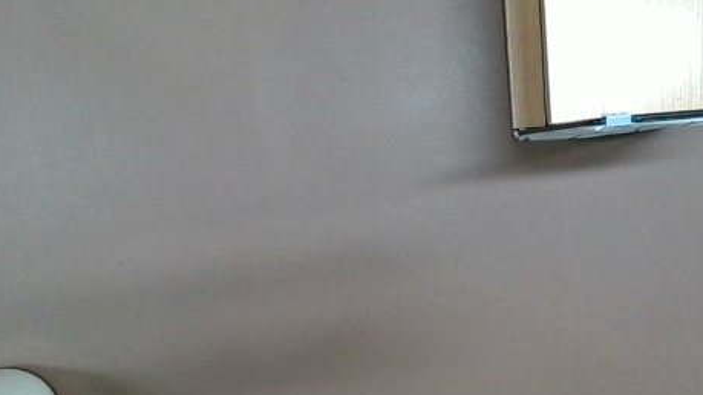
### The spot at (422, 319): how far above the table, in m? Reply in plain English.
It's 0.000 m up.

